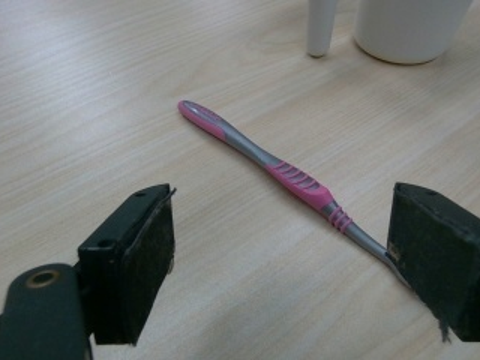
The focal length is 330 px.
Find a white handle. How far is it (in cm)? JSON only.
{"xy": [317, 26], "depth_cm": 22.1}
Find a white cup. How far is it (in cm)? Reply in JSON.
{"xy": [405, 32], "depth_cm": 21.4}
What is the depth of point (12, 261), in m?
0.150
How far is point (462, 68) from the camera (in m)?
0.230
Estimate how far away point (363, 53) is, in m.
0.244
